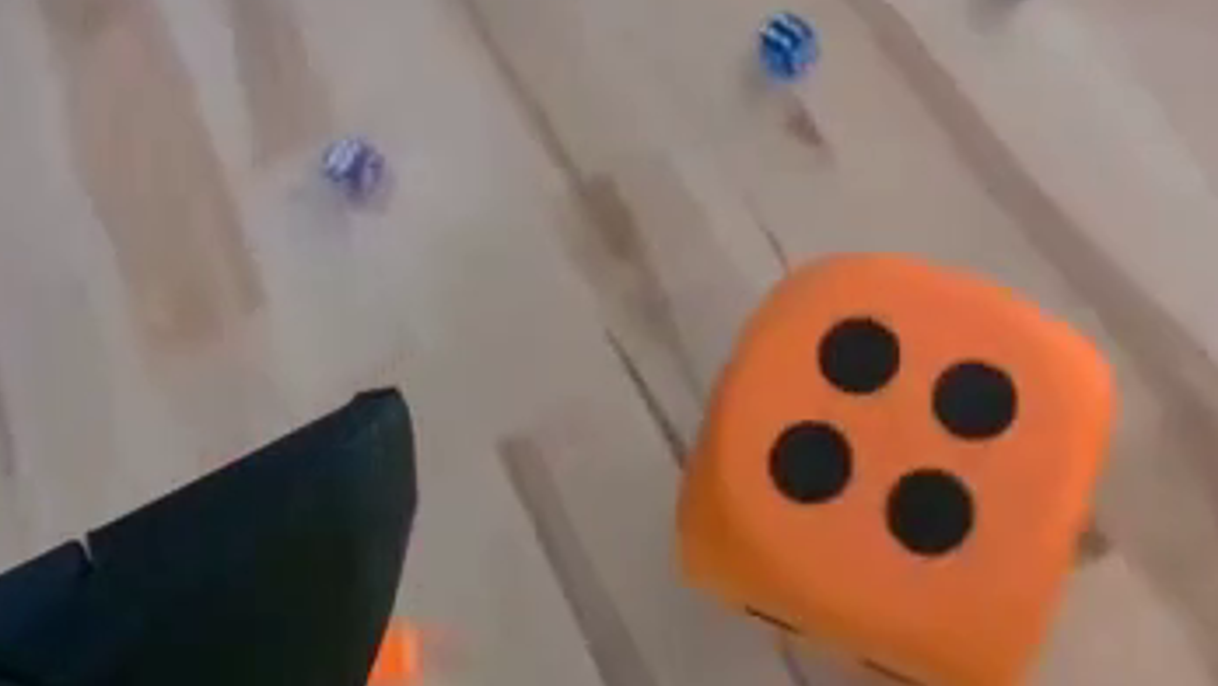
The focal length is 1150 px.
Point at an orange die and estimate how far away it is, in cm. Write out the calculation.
Position in the image: (894, 460)
Edge pixels: (824, 642), (977, 277)
Span in the image = √((977 - 824)² + (642 - 277)²) = 396 px
Physical span ≈ 8.1 cm
Depth = focal length × physical span / span in the image = 1150 × 8.1 / 396 = 23.5 cm
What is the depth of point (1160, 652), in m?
0.280
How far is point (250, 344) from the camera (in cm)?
34.9
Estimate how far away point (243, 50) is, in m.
0.400
